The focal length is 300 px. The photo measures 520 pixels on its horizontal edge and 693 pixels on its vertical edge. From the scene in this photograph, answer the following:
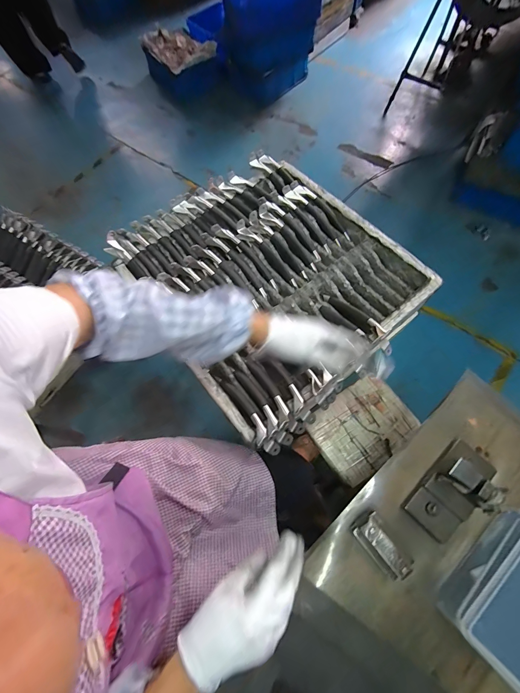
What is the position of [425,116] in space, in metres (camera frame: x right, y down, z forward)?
(1.177, -1.634, 2.136)

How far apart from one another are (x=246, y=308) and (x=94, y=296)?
0.618ft

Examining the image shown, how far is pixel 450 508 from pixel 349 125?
2.363 m

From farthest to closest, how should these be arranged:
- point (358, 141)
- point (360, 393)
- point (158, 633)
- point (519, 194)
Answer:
point (358, 141)
point (519, 194)
point (360, 393)
point (158, 633)

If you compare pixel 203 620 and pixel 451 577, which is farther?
pixel 451 577

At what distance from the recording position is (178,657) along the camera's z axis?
29.7 cm

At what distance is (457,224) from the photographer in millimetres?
1662

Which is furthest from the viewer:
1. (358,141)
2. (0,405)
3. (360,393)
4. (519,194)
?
(358,141)

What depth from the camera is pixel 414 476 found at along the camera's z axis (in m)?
0.447

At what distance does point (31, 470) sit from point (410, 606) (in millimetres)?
469

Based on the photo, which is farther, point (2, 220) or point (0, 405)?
point (2, 220)

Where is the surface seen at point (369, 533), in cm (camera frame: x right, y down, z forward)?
(13.9, 23.5, 38.0)

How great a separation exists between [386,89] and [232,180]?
2137 millimetres

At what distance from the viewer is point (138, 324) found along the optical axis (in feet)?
1.305

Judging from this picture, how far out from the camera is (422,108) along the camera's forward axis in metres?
2.147

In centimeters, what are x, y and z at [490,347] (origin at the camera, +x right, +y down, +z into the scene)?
(102.9, 0.6, 134.7)

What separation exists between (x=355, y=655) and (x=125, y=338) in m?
0.501

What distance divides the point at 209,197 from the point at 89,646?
31.81 inches

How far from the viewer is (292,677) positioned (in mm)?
368

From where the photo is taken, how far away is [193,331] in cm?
39.6

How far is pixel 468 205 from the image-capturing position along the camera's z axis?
1.633m

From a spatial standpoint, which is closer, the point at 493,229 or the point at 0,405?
the point at 0,405

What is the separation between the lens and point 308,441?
1080mm
